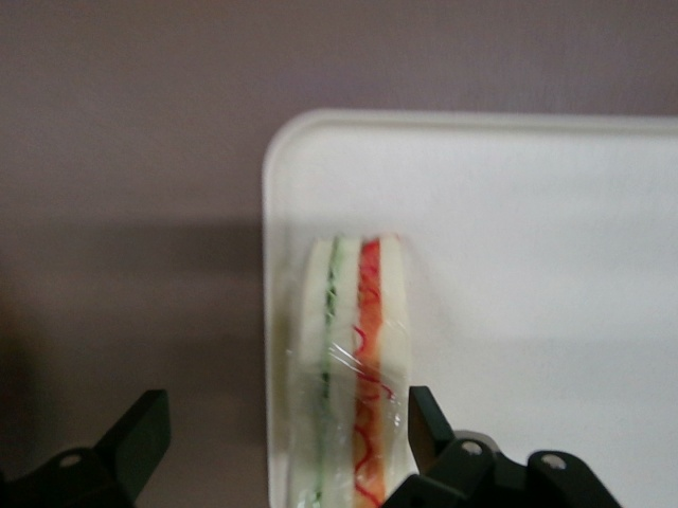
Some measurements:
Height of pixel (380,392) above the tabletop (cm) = 7
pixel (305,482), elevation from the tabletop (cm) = 9
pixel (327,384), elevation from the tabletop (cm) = 7
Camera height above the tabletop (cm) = 23
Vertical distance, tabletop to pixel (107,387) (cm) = 0
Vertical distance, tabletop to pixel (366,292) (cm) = 4
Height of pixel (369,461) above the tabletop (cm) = 8
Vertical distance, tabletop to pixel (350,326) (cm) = 5
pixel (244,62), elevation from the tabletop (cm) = 0
